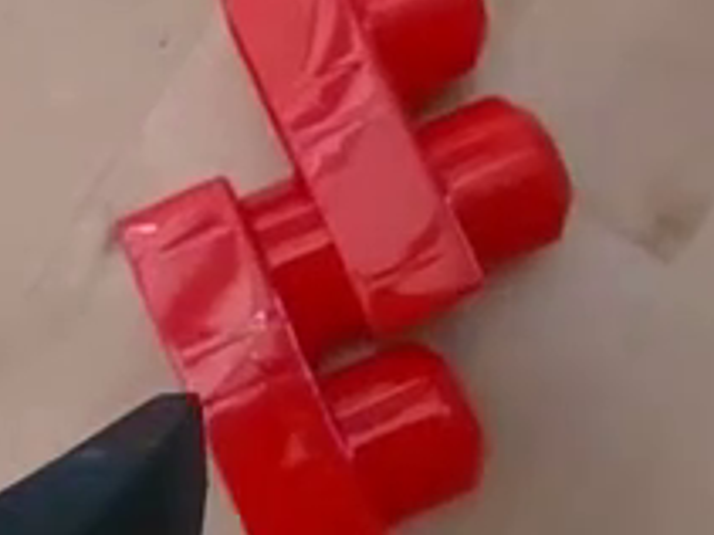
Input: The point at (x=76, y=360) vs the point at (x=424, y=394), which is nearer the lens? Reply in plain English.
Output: That would be the point at (x=424, y=394).
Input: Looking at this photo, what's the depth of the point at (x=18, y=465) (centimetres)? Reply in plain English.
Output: It's 17.5 cm away.
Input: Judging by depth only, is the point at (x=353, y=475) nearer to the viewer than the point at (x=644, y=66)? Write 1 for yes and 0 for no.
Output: 1
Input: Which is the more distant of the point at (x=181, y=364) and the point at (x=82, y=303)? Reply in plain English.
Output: The farther one is the point at (x=82, y=303).
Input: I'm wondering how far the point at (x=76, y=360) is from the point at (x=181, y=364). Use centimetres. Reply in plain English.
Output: ~3.9 cm
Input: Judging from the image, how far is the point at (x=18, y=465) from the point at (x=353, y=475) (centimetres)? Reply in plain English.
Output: Close to 6.2 cm.
